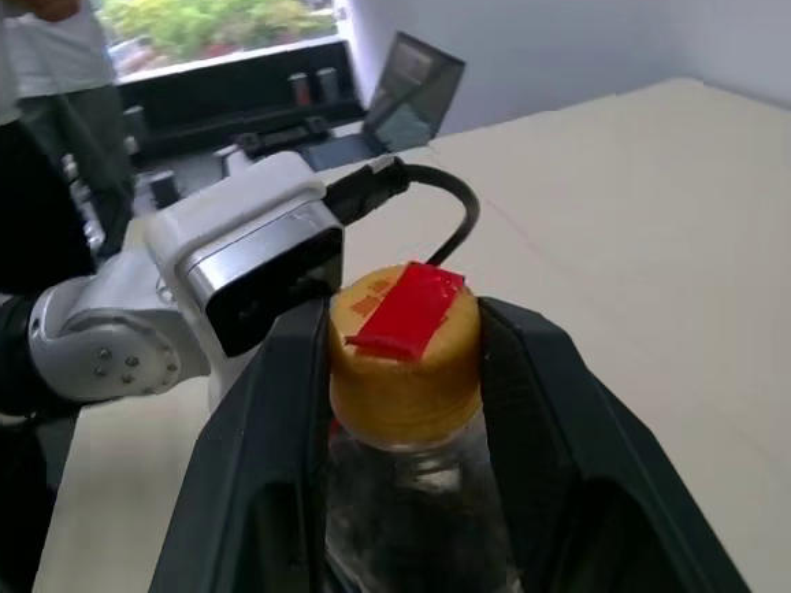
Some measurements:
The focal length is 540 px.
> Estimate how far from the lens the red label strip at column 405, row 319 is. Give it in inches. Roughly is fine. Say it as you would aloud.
four inches
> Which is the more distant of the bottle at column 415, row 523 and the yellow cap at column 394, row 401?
the bottle
